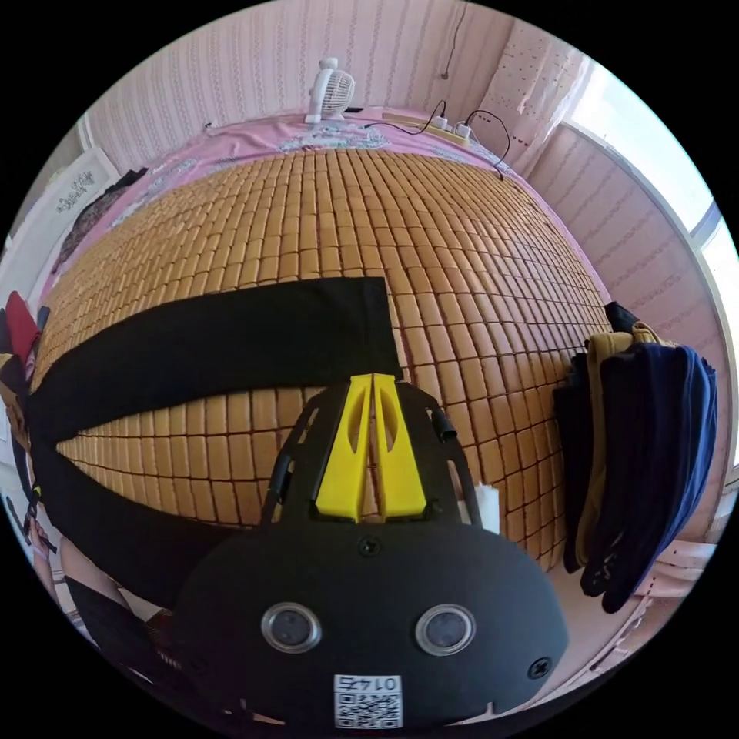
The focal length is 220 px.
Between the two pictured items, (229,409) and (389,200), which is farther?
(389,200)

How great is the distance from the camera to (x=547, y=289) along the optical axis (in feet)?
0.766

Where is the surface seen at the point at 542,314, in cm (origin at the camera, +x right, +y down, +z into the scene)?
(22.0, -7.9, 21.7)

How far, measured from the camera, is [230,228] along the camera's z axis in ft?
0.701

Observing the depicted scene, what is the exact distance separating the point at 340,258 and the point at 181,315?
0.594 feet

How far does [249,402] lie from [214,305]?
0.111 metres

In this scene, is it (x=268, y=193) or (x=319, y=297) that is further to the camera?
(x=268, y=193)

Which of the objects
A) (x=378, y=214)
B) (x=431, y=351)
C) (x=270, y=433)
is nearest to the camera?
(x=270, y=433)

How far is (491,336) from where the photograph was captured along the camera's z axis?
0.633ft

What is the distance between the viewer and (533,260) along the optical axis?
0.818 feet

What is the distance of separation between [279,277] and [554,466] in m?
0.340

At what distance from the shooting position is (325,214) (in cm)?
22.7

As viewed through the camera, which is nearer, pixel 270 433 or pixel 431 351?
pixel 270 433

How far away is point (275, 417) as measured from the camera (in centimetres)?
15.5

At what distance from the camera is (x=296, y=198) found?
0.780ft

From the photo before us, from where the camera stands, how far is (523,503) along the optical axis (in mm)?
150

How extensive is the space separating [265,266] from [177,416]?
0.170 m

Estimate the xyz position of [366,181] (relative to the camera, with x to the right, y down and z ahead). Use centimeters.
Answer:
(-0.7, -31.4, 26.4)

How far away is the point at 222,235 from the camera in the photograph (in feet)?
0.684

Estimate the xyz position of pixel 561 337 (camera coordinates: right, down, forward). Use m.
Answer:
(0.246, -0.050, 0.210)

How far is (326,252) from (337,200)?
0.116 m

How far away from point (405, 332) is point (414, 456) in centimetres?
13.2

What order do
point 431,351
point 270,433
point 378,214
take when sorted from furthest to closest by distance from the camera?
1. point 378,214
2. point 431,351
3. point 270,433
